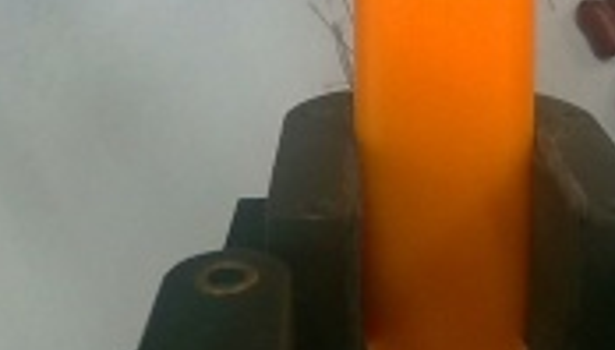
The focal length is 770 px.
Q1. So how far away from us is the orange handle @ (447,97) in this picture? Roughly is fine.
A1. Approximately 0.08 metres

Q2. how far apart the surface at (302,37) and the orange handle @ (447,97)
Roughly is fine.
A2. Approximately 0.13 metres

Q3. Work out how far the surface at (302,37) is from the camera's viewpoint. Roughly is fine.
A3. Approximately 0.20 metres

